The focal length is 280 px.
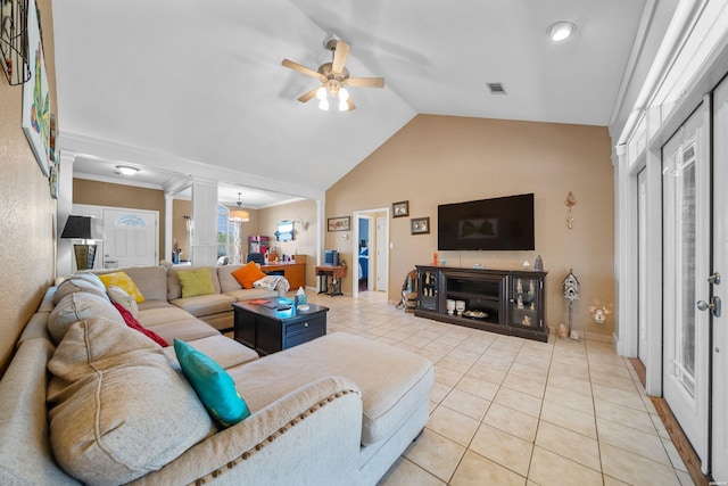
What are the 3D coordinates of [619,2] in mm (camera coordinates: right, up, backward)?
(1502, 1411, -1664)

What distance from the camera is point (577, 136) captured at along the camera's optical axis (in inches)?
135

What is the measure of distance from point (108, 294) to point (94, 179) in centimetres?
445

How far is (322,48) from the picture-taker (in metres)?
3.16

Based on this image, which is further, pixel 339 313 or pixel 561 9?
pixel 339 313

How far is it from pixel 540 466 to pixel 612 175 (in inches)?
128

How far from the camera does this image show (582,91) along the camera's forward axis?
2.64m

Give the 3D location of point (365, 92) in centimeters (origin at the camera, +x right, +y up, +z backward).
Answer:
(2, 211, -397)

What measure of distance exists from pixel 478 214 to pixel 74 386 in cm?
419

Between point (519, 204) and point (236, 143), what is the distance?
4.11 meters

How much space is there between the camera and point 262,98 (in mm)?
3635

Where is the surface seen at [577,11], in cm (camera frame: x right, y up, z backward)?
(135, 147, -180)

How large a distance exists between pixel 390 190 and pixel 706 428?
4.54m

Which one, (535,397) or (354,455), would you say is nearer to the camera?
(354,455)

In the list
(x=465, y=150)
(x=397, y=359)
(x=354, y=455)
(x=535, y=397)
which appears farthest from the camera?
(x=465, y=150)

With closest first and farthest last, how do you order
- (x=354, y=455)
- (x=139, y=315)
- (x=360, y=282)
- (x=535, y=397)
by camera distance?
(x=354, y=455) → (x=535, y=397) → (x=139, y=315) → (x=360, y=282)

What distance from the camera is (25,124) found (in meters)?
1.06

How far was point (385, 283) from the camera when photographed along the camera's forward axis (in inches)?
270

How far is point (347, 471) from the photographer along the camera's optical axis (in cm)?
103

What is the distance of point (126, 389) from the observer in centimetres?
67

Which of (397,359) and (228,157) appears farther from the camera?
(228,157)

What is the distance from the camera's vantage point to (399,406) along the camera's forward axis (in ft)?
4.34

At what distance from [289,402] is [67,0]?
3.37m
